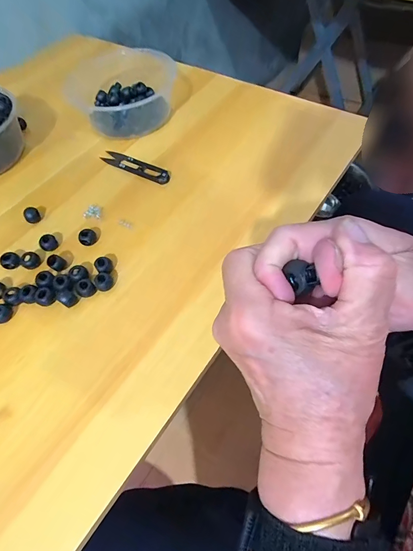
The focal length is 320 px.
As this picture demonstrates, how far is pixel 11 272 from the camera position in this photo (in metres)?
0.319

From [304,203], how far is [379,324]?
234 mm

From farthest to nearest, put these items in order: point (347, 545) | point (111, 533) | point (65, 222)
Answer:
point (65, 222) > point (111, 533) > point (347, 545)

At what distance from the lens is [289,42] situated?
109.4cm

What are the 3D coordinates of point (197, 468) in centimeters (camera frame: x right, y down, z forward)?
(-1.8, 37.5, 61.9)

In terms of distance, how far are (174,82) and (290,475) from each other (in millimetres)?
502

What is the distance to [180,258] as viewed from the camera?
316mm

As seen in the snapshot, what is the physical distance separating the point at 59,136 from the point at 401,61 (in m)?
1.033

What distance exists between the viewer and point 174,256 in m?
0.317

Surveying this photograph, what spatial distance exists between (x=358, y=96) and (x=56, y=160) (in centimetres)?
103.9

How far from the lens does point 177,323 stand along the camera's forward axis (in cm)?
28.8

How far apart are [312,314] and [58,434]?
219 millimetres

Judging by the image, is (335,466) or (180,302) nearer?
(335,466)

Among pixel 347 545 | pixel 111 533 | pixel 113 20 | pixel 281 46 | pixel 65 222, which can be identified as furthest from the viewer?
pixel 281 46

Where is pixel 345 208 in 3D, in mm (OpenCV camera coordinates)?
(166, -80, 380)

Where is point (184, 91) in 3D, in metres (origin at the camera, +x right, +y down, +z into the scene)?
(-0.032, -0.270, 0.469)

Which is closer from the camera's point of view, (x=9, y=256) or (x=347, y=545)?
(x=347, y=545)

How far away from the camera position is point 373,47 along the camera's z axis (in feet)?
3.170

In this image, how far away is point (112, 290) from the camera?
0.997 feet

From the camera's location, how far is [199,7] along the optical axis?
0.819m

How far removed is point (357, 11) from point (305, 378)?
116.7 centimetres

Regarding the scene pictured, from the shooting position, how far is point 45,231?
34.6 centimetres

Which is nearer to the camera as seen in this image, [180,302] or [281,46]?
[180,302]
